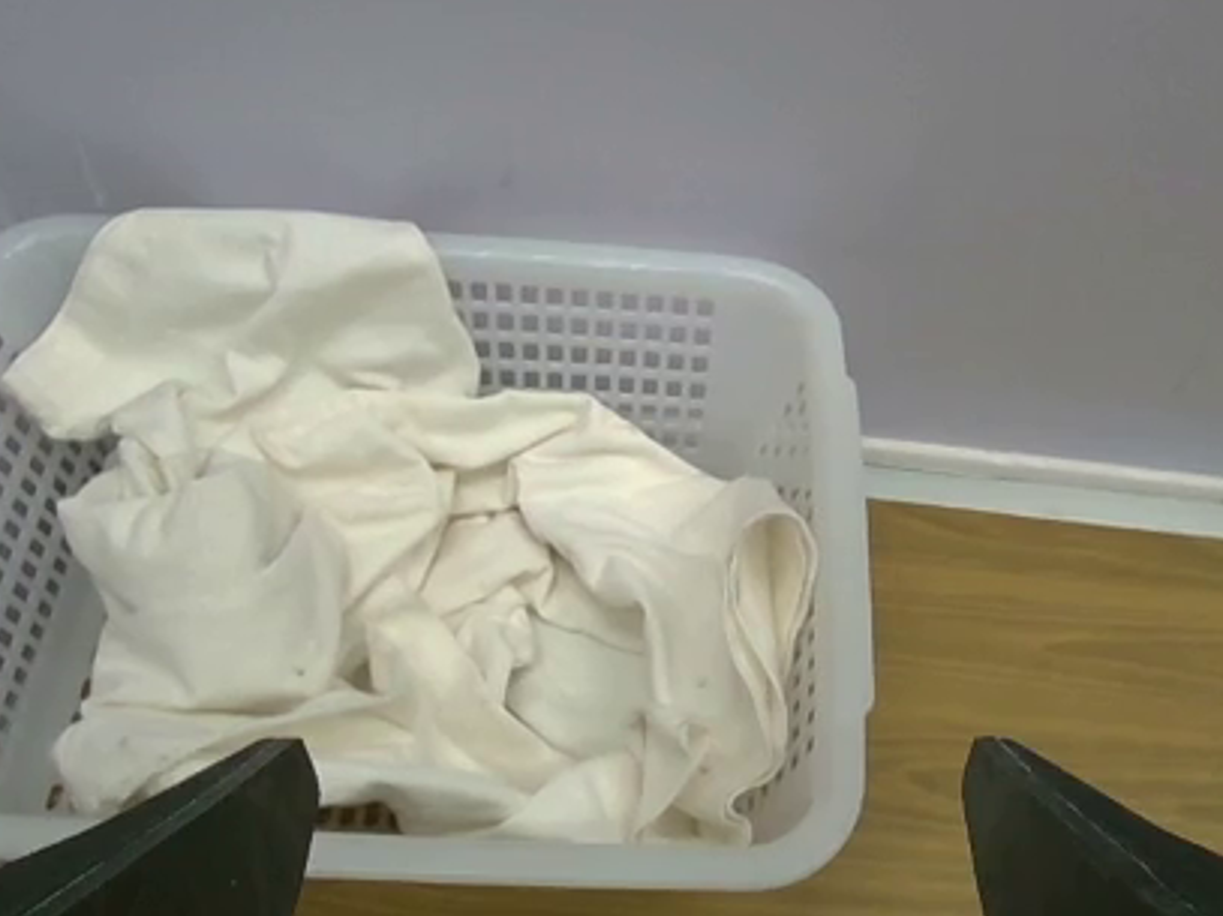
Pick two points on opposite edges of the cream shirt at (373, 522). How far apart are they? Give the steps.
Real span ≈ 26.7 cm
Opposite edges: (62, 503), (815, 551)
Span in pixels = sqrt((815 - 62)^2 + (551 - 503)^2) = 755 px
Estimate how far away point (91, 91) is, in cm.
44.2
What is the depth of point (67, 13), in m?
0.42
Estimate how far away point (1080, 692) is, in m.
0.51
